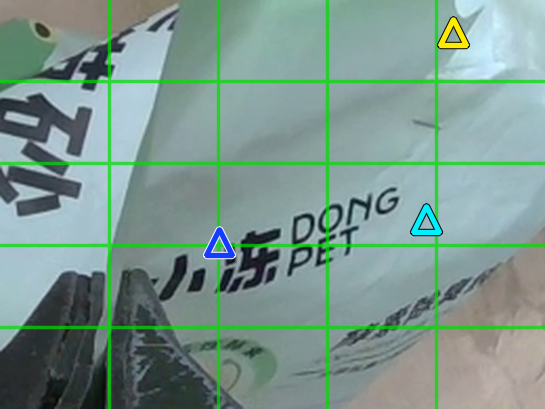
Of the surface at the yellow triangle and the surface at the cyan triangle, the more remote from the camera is the surface at the cyan triangle.
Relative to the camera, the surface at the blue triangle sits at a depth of 16.9 centimeters.
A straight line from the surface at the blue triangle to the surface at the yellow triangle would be 6.3 centimeters long.
